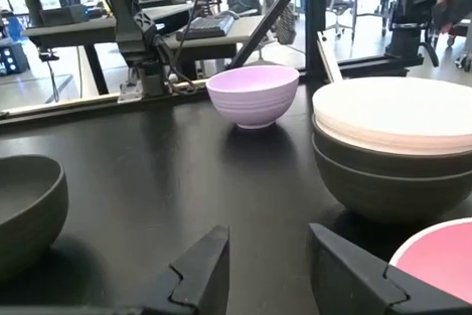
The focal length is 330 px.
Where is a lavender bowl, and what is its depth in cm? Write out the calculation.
Location: (253, 91)
Edges: (210, 97), (294, 97)
Size in pixels = 294 − 210 = 84 px
Real size ≈ 12.8 cm
Depth = focal length × real size / size in pixels = 330 × 12.8 / 84 = 50.3 cm
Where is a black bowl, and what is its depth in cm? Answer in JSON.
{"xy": [389, 199], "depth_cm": 25.4}
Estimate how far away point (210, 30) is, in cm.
106.9
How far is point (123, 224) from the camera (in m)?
0.350
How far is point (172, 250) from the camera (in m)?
0.308
